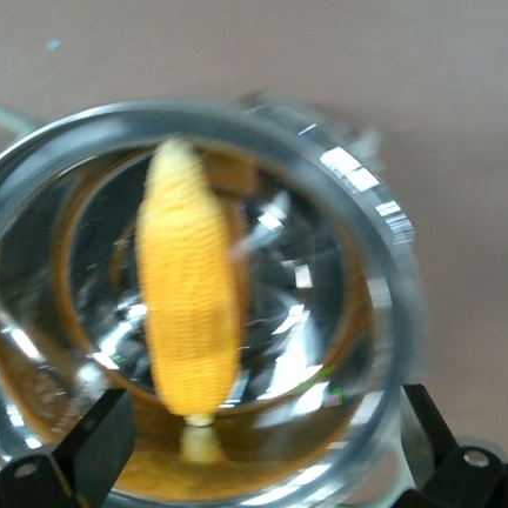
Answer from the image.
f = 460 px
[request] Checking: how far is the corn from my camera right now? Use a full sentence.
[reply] The picture puts the corn at a depth of 9.5 inches.
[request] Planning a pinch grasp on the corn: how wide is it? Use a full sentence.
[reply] The corn has a width of 2.0 inches.
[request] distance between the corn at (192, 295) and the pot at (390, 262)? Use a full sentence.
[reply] The real-world distance between the corn and the pot is approximately 4.1 inches.
